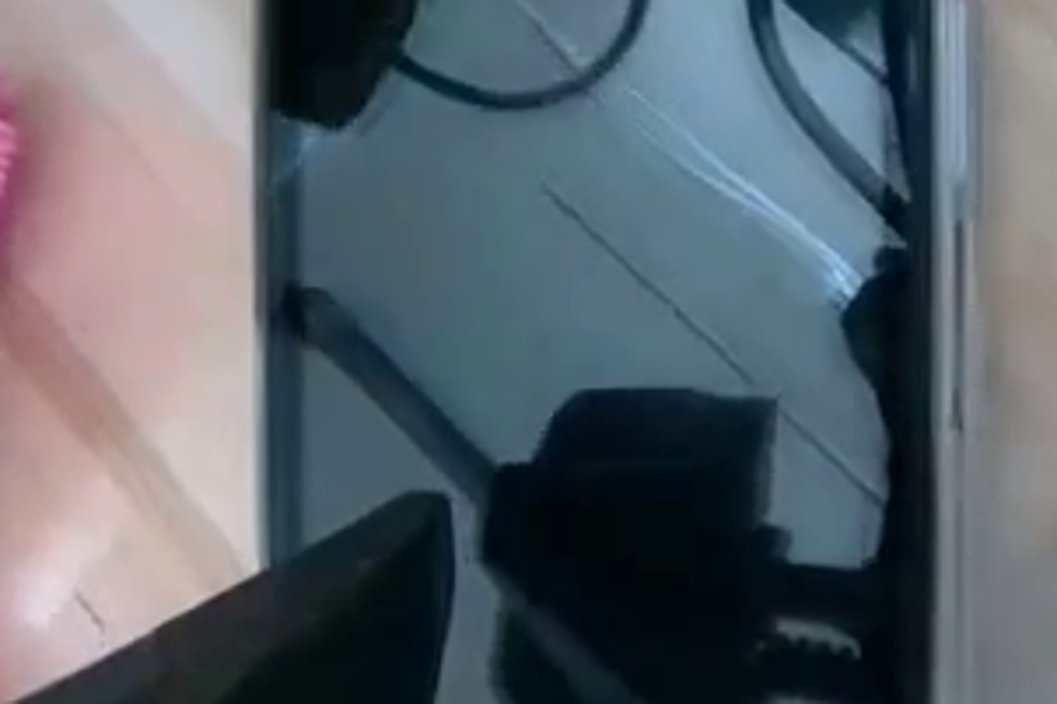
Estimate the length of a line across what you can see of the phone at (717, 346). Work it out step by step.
Actual size ~ 7.0 cm
Opposite edges: (267, 346), (971, 346)
Apparent size = 971 - 267 = 704 px
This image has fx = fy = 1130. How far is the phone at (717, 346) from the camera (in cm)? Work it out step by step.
Distance = focal length * actual size / apparent size = 1130 * 7.0 / 704 = 11.2 cm
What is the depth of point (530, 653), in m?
0.110
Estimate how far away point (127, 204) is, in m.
0.138
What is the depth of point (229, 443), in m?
0.135
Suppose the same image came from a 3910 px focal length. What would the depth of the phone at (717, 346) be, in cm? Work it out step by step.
Distance = focal length * actual size / apparent size = 3910 * 7.0 / 704 = 38.9 cm
